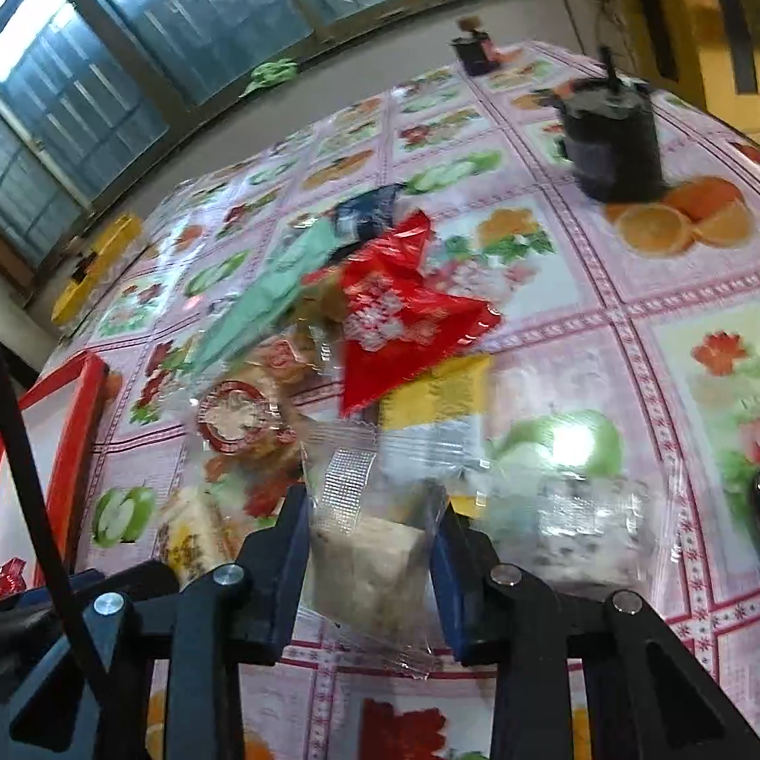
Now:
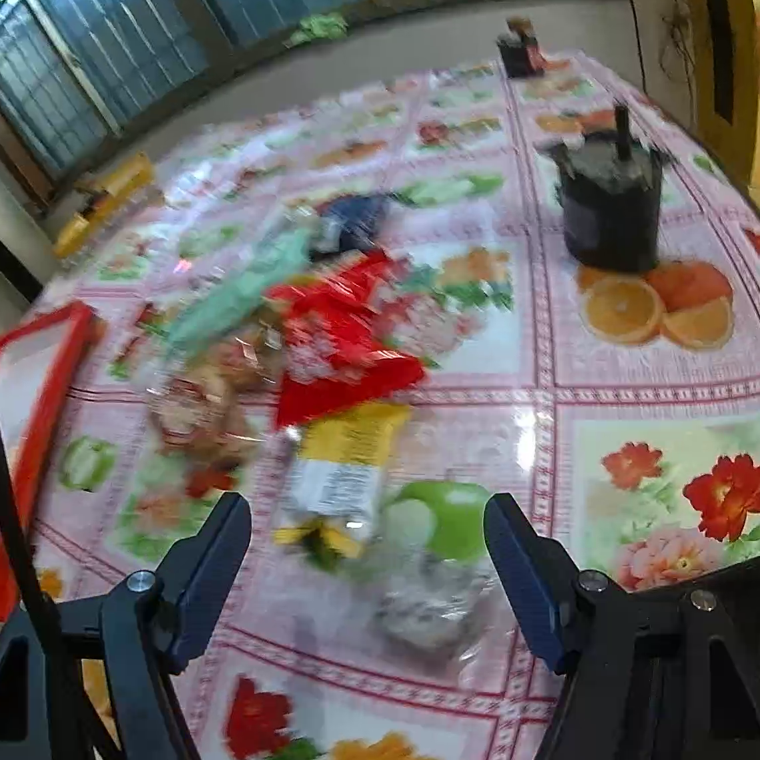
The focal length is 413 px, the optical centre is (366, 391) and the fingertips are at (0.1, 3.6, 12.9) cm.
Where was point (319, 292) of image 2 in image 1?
[373, 255]
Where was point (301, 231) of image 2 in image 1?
[318, 227]
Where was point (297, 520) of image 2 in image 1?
[402, 496]
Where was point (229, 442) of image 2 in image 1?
[294, 439]
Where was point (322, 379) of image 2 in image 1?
[393, 341]
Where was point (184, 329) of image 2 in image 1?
[214, 346]
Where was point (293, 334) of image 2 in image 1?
[356, 300]
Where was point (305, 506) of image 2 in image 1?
[408, 477]
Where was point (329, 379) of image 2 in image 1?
[401, 339]
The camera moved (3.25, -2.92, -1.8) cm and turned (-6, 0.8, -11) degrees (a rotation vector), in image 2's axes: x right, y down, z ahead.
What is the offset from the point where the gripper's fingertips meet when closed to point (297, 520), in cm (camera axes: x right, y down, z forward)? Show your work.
Match in image 1: (402, 496)
Lens distortion: small
With the camera's turn undone = (402, 496) rotated by (6, -0.8, 11) degrees = (379, 455)
Disparity in x = 379 - 297 = 82 px
Pixels from centre = 379 - 366 = 13 px
Depth = (focal length * move right - pixels from centre * move ahead) / disparity = (413 * 3.25 - 13 * (-1.8)) / 82 = (1342.25 - (-23.4)) / 82 = 1365.65 / 82 = 16.7 cm
Right of the camera ~ -2.9 cm
Down from the camera ~ 5.4 cm
Offset = (right, down, depth) - fingertips = (-2.9, 5.4, 16.7) - (0.1, 3.6, 12.9) = (-3.0, 1.8, 3.8) cm
Between the fingers? no
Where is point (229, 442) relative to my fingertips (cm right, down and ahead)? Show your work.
Match in image 1: (294, 439)
Lens distortion: small
With the camera's turn undone = (294, 439) rotated by (6, -0.8, 11) degrees = (285, 381)
Disparity in y = 381 - 442 = -61 px
Pixels from centre = 381 - 391 = -10 px
Depth = (focal length * move down - pixels from centre * move ahead) / disparity = (413 * (-2.92) - (-10) * (-1.8)) / (-61) = (-1205.96 - 18) / (-61) = -1223.96 / (-61) = 20.1 cm
Right of the camera ~ -7.0 cm
Down from the camera ~ 2.6 cm
Offset = (right, down, depth) - fingertips = (-7.0, 2.6, 20.1) - (0.1, 3.6, 12.9) = (-7.1, -1.0, 7.2) cm
Between the fingers? no
